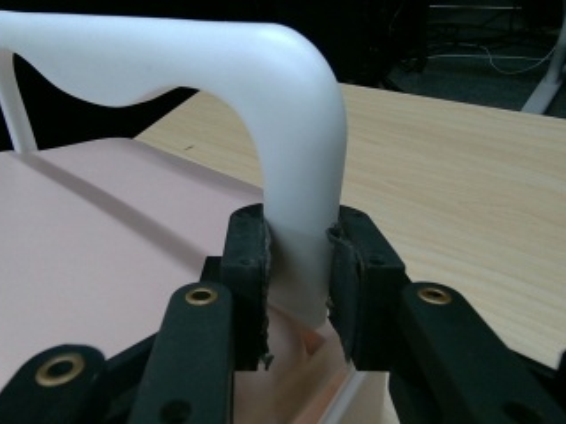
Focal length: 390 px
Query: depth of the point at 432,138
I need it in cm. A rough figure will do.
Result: 45 centimeters.
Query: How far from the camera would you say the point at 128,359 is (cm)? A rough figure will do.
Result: 6 centimeters.
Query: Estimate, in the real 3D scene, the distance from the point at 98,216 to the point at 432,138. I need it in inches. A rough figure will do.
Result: 15 inches.
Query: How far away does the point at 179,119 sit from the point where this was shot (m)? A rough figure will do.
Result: 0.59 meters.
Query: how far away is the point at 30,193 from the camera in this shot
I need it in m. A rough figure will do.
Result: 0.23 meters.
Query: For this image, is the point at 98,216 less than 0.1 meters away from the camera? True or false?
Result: False.
